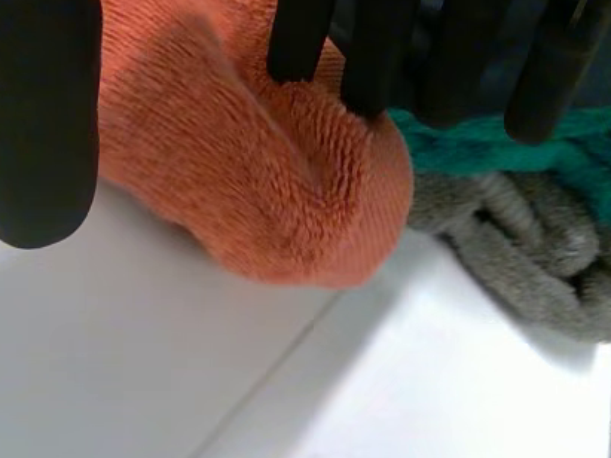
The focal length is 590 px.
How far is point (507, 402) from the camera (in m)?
0.214
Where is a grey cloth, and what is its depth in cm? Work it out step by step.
Position in the image: (583, 280)
Edge pixels: (505, 304), (570, 194)
Size in the image = sqrt((570 - 505)^2 + (304 - 194)^2) = 128 px
Physical size ≈ 5.1 cm
Distance = focal length * physical size / size in the image = 590 * 5.1 / 128 = 23.5 cm
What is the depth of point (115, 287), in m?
0.143
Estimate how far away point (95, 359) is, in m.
0.130
